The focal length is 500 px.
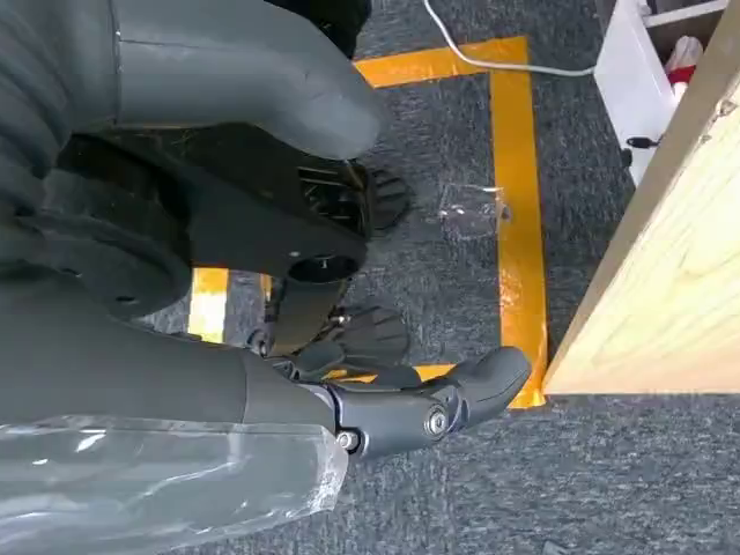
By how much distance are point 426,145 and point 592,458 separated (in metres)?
0.51

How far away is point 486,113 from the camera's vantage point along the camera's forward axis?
0.78m

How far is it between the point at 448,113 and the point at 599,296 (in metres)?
0.63

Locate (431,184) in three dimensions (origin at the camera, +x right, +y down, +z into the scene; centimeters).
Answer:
(9.6, -14.2, 76.3)

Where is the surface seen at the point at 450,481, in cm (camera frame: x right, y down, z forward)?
(10.3, 25.9, 62.6)

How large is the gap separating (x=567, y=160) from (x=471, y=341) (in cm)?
30.5

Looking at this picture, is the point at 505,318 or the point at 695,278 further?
the point at 505,318

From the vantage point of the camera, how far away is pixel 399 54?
861 millimetres

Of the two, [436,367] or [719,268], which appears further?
[436,367]

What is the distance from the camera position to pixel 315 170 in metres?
0.30

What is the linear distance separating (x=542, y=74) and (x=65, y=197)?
772mm

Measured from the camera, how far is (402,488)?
0.64m

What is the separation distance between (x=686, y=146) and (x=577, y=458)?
573mm

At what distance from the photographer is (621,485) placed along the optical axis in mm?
575

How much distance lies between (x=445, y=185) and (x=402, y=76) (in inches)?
8.86

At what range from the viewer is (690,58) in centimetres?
61.7

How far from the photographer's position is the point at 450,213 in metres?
0.74

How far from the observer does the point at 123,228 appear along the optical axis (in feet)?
0.61

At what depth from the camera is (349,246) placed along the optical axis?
0.32 metres

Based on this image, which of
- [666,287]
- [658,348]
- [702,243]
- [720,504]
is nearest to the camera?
[702,243]

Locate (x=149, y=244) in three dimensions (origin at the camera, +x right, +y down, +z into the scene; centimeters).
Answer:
(-8.4, -1.3, 19.6)

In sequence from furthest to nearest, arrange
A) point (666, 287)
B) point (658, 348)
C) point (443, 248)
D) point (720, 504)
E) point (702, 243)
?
point (443, 248) > point (720, 504) > point (658, 348) > point (666, 287) > point (702, 243)
